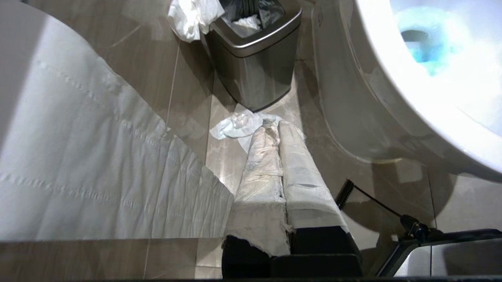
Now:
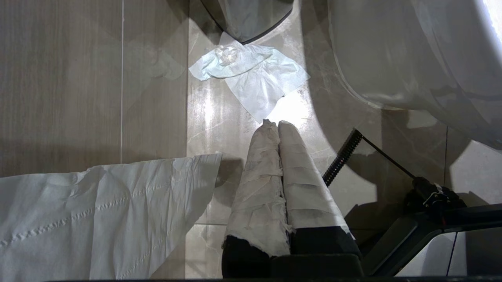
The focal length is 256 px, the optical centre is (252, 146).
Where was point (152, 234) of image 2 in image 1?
[186, 207]
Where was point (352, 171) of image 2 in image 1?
[349, 217]
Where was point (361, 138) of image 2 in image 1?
[354, 187]
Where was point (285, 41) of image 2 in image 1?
[286, 110]
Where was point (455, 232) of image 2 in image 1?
[430, 246]
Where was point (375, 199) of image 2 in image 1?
[374, 245]
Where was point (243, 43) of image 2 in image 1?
[253, 111]
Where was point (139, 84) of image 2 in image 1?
[176, 131]
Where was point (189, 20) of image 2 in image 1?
[212, 96]
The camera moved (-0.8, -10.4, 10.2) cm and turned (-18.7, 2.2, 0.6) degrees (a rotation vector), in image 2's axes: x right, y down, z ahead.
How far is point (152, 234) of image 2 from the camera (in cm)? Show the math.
Same point in image 1: (186, 207)
Lens distortion: small
Without the rotation = (186, 207) rotated by (18.7, -2.2, -0.6) degrees = (177, 123)
Disparity in y = 123 - 234 = -111 px
Pixels from centre = 123 - 146 = -23 px
Depth = (focal length * move down - pixels from centre * move ahead) / disparity = (256 * (-10.4) - (-23) * 10.2) / (-111) = (-2662.4 - (-234.6)) / (-111) = -2427.8 / (-111) = 21.9 cm
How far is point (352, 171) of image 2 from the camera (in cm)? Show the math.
Same point in image 1: (349, 217)
Lens distortion: small
Without the rotation = (349, 217) rotated by (18.7, -2.2, -0.6) degrees = (335, 130)
Disparity in y = 130 - 171 = -41 px
Pixels from centre = 130 - 146 = -16 px
Depth = (focal length * move down - pixels from centre * move ahead) / disparity = (256 * (-10.4) - (-16) * 10.2) / (-41) = (-2662.4 - (-163.2)) / (-41) = -2499.2 / (-41) = 61.0 cm
